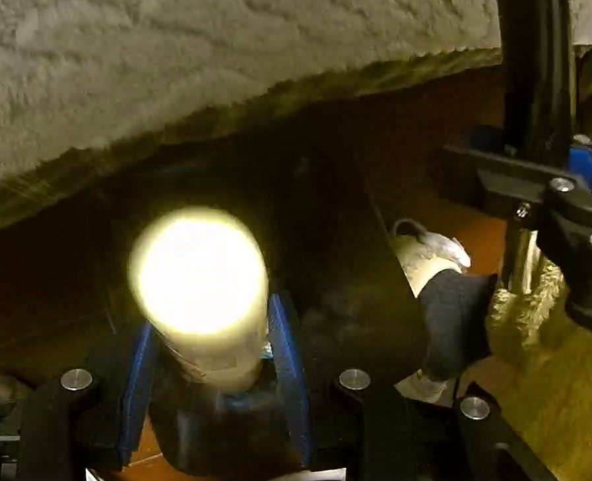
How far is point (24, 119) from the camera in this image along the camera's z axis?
0.311ft

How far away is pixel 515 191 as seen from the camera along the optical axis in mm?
101

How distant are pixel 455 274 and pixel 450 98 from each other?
343 millimetres

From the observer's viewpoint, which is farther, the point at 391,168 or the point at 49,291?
the point at 391,168

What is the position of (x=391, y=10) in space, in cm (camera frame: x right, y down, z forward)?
(4.2, -8.9, 14.1)

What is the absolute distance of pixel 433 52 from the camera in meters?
0.200

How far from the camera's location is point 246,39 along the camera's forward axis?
0.120 metres

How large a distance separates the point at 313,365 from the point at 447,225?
54.0 cm

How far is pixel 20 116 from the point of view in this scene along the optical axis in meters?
0.092

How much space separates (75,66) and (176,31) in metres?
0.030

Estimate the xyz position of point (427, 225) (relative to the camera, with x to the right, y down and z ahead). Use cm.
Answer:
(19.1, -1.9, 56.5)

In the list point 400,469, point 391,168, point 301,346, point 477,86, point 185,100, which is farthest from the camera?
point 477,86

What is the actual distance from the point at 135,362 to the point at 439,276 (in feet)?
1.429

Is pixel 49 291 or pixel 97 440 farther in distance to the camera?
pixel 49 291

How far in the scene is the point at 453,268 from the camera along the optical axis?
48.3 cm

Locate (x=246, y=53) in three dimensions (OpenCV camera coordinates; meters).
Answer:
(-0.015, -0.063, 0.127)

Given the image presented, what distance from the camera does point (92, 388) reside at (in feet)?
0.224

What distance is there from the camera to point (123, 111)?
121 millimetres

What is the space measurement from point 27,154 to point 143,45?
0.055 metres

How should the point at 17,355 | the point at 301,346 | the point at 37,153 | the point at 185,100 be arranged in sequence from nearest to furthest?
1. the point at 301,346
2. the point at 37,153
3. the point at 185,100
4. the point at 17,355

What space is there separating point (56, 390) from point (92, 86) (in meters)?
0.084

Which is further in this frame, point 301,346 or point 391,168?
point 391,168

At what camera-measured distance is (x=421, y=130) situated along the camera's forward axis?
1.969 feet
